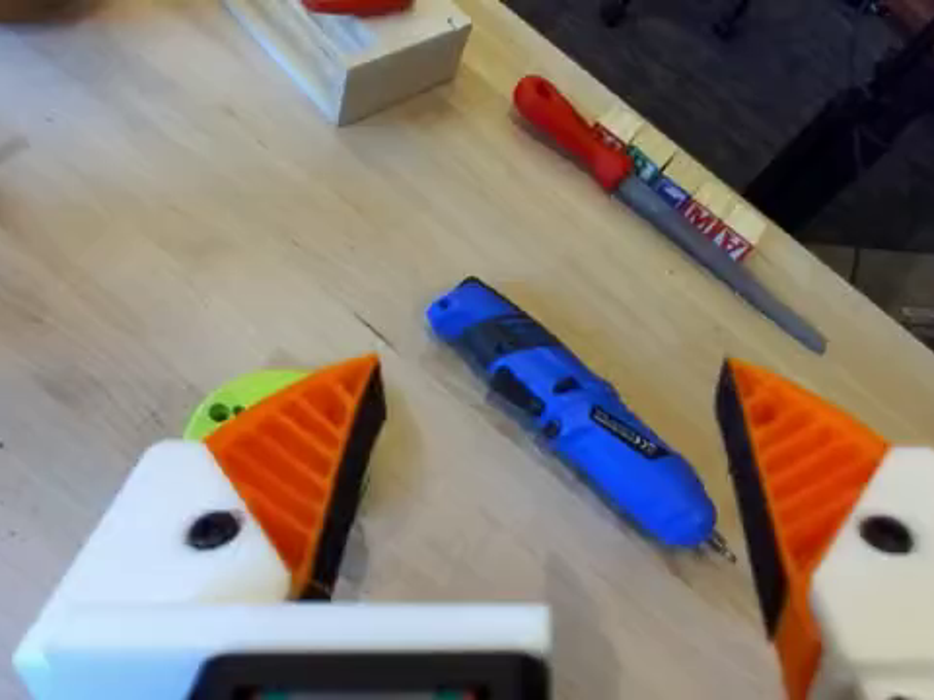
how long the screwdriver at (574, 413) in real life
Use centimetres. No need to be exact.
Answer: around 23 cm
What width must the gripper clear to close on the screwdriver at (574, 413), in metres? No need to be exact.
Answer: around 0.05 m
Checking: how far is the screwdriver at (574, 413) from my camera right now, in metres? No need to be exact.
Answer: around 0.40 m
